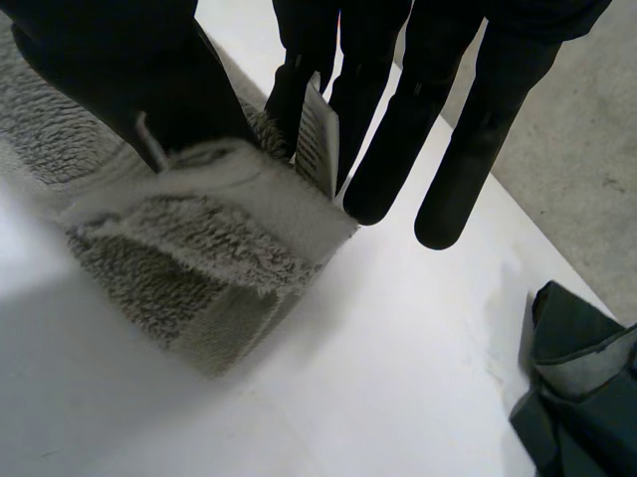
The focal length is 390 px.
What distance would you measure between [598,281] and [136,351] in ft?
2.063

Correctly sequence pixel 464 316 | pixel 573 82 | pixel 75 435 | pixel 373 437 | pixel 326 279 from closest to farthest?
pixel 75 435 → pixel 373 437 → pixel 326 279 → pixel 464 316 → pixel 573 82

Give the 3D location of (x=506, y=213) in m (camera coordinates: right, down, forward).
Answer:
(0.253, -0.029, 0.517)

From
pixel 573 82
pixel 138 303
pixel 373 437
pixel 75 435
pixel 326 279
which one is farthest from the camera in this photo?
pixel 573 82

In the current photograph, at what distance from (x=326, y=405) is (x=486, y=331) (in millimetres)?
175

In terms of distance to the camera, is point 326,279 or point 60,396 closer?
point 60,396

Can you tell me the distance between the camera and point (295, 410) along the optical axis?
16.5cm

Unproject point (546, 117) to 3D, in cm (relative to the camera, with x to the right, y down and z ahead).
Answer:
(32.4, -16.4, 54.3)

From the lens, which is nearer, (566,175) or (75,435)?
(75,435)

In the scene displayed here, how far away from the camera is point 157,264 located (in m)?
0.145

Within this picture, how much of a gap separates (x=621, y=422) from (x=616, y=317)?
404mm

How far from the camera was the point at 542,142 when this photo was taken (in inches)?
21.77

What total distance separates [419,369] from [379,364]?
32mm

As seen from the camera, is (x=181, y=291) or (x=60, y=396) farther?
(x=181, y=291)

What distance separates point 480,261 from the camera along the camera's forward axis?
0.365 meters

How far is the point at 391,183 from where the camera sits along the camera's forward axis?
0.127 meters

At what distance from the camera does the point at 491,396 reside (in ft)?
0.841

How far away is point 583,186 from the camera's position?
539mm

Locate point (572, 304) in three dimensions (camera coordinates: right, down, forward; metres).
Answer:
(0.219, 0.059, 0.331)

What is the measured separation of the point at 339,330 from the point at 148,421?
0.342 ft

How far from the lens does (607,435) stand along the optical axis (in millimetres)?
232

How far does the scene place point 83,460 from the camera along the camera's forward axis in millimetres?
115
